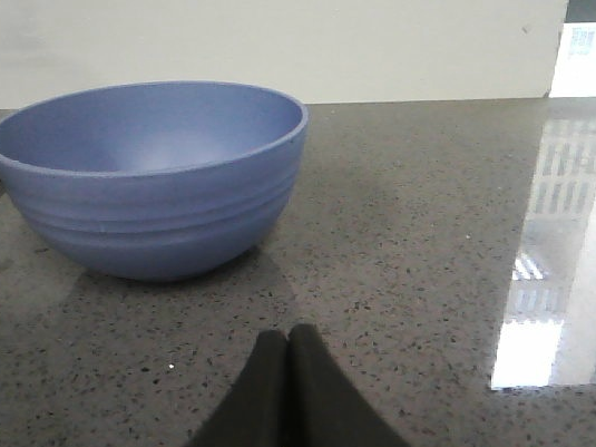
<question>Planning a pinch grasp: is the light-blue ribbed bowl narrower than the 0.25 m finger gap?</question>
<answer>yes</answer>
